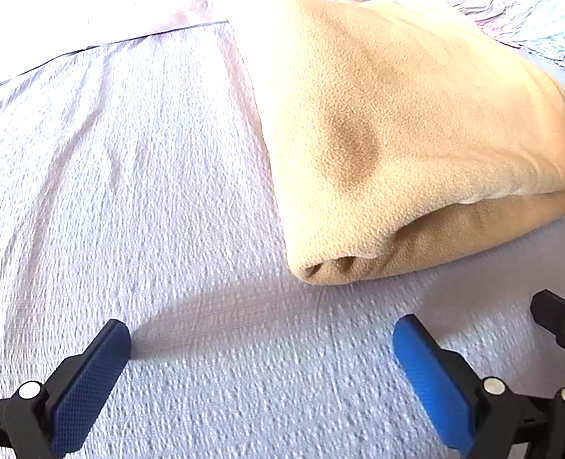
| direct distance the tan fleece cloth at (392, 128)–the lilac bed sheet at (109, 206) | 5.2 in |
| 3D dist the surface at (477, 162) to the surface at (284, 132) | 3.0 in |
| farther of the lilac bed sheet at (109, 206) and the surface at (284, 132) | the lilac bed sheet at (109, 206) |
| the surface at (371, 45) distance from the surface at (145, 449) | 7.6 in |
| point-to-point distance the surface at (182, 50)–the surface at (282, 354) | 10.0 in |
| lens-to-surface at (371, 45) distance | 5.1 in |
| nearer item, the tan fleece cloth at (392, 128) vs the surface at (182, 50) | the tan fleece cloth at (392, 128) |
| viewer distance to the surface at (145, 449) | 3.2 in |
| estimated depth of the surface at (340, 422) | 3.7 in |
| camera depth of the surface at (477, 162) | 4.2 in |
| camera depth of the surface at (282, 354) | 4.2 in |
